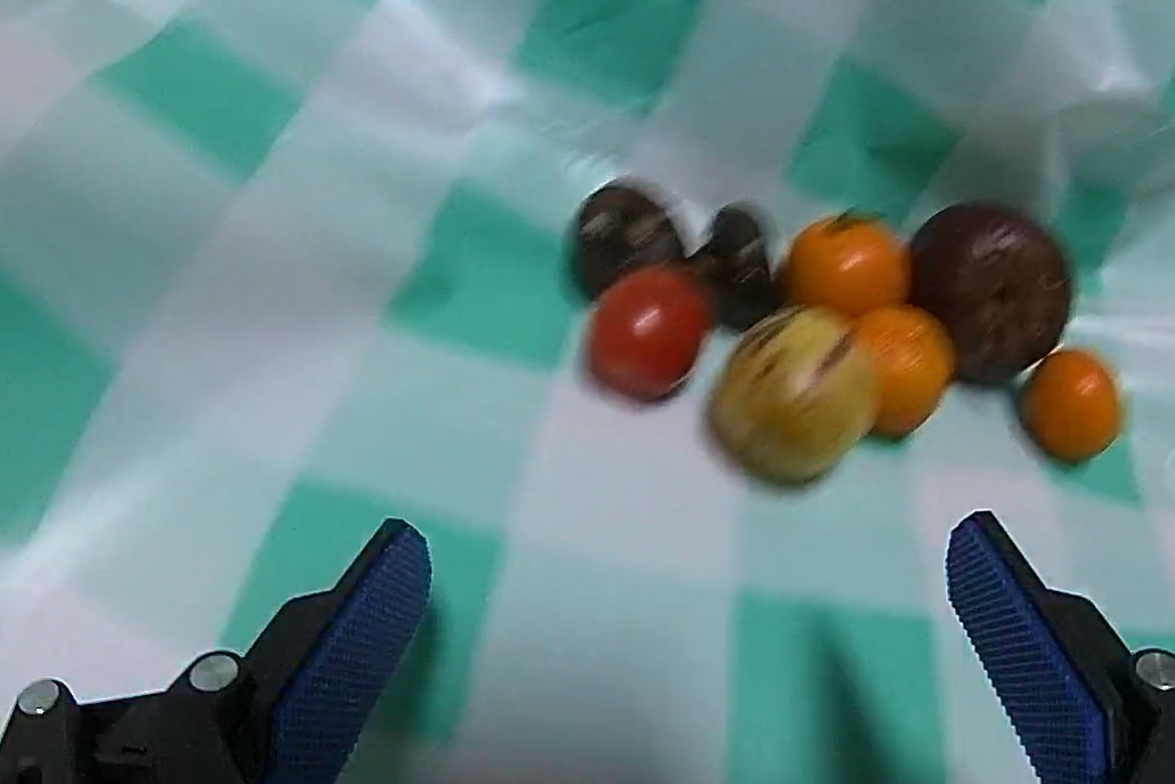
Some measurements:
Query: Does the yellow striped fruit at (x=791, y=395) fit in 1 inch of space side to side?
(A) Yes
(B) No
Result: (B)
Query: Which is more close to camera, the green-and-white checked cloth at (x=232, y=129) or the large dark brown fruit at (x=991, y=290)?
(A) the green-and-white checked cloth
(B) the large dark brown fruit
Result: (A)
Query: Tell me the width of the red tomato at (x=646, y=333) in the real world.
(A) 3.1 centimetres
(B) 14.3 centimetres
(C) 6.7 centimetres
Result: (A)
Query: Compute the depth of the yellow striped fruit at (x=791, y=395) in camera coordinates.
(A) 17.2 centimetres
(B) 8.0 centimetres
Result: (A)
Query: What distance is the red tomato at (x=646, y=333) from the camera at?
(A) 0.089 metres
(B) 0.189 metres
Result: (B)
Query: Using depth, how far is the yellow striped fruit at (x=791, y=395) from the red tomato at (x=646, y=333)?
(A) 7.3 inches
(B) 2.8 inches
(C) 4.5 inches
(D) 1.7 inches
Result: (D)
